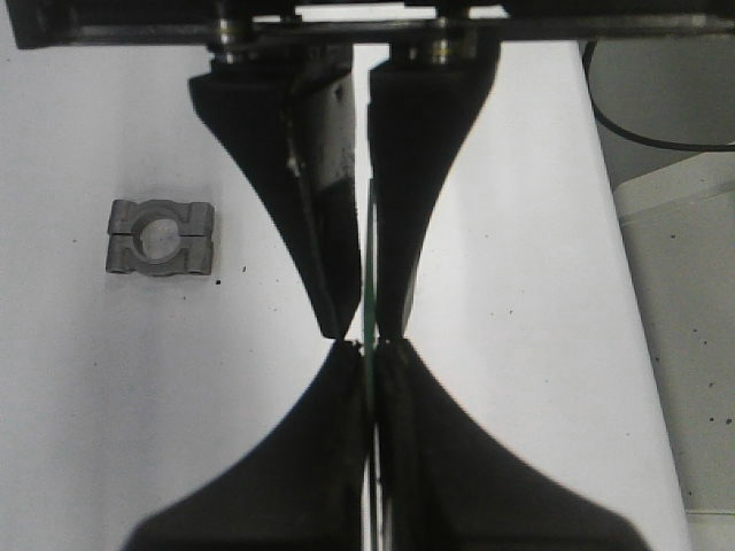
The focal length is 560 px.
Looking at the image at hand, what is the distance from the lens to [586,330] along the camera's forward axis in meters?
0.284

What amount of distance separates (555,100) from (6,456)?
1.115ft

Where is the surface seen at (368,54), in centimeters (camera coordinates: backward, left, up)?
(-33.1, 0.0, 11.5)

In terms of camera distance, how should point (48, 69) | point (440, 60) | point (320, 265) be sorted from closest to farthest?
point (440, 60) < point (320, 265) < point (48, 69)

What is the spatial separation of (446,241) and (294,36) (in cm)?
20.2

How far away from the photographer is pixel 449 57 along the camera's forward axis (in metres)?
0.098

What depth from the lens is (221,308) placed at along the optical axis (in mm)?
293

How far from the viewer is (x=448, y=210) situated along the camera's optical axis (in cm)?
30.3

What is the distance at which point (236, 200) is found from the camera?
0.308m

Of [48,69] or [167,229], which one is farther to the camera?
[48,69]

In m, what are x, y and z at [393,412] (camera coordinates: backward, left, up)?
(-0.090, -0.004, -0.026)

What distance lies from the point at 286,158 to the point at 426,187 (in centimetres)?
2.9

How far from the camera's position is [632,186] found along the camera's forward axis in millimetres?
603

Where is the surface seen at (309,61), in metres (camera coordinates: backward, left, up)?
(-0.111, 0.012, 0.037)

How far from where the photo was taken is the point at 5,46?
339mm

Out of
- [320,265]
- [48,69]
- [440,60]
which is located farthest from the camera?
[48,69]

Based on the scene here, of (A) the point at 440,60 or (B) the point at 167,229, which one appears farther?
(B) the point at 167,229

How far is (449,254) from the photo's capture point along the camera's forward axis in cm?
29.7

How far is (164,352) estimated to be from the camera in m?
0.288

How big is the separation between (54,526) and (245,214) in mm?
175

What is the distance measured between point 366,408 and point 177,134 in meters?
0.259

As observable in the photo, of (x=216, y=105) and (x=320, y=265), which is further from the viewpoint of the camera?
(x=320, y=265)

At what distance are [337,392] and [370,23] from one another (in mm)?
66
